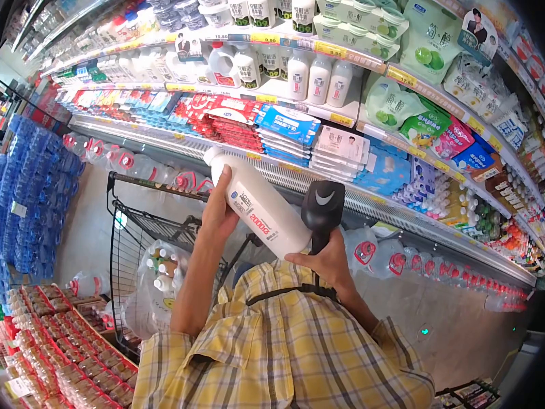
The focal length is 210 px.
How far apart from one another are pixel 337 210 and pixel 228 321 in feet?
0.886

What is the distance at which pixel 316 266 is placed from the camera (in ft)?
1.128

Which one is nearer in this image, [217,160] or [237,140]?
[217,160]

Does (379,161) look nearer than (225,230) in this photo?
No

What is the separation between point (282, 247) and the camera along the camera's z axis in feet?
1.197

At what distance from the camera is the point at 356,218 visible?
1.095 meters

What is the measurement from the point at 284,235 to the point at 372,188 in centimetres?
82.6

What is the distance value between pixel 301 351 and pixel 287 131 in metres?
0.740

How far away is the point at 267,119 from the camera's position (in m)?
0.802

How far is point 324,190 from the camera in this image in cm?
35.4

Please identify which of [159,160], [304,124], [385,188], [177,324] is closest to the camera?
[177,324]

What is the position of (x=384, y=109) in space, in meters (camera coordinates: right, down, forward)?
(0.417, -0.338, 0.629)

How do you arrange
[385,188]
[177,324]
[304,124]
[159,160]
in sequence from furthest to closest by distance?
[159,160] > [385,188] > [304,124] > [177,324]

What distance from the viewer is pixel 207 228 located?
35.7 centimetres

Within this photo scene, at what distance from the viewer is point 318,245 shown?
353 millimetres

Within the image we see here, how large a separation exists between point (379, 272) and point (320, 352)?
105.1 cm

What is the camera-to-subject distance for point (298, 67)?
579 mm

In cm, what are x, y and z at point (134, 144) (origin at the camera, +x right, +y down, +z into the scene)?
(-105.4, -45.8, 130.5)

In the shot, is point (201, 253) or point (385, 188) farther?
point (385, 188)

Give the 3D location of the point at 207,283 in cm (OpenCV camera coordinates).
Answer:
(-12.2, 15.3, 36.7)

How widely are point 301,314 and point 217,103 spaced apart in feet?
2.806

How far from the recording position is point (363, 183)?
3.262 feet

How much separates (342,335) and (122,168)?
1.497 m
